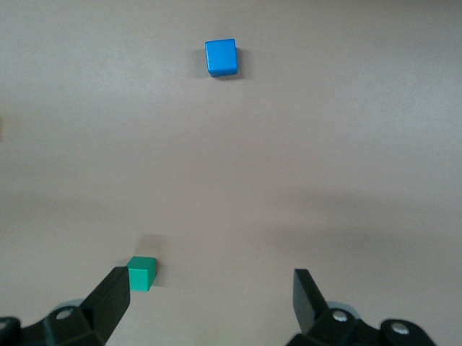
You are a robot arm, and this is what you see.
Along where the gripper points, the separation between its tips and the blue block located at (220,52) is 0.33 m.
